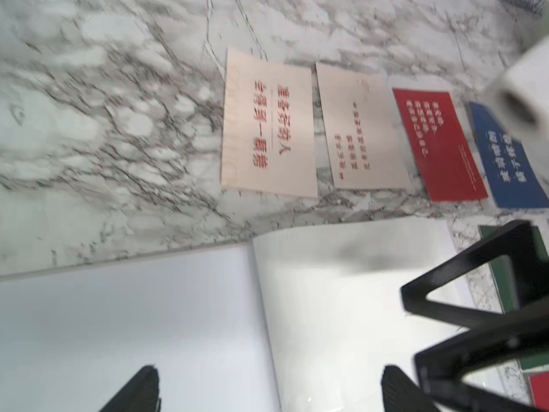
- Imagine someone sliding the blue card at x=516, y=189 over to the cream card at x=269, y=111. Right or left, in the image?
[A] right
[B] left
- B
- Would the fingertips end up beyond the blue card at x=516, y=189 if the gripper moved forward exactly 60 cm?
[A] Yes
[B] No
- A
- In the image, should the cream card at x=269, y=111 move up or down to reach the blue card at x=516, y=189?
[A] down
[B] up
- A
